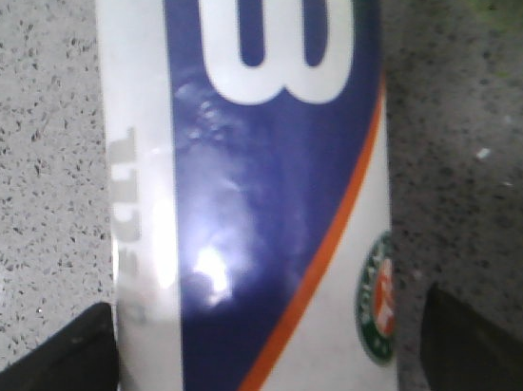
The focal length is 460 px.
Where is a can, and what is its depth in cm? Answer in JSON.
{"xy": [245, 124], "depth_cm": 8.3}
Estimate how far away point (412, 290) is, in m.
0.14
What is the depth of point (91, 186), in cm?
16.2
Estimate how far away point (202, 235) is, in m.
0.08
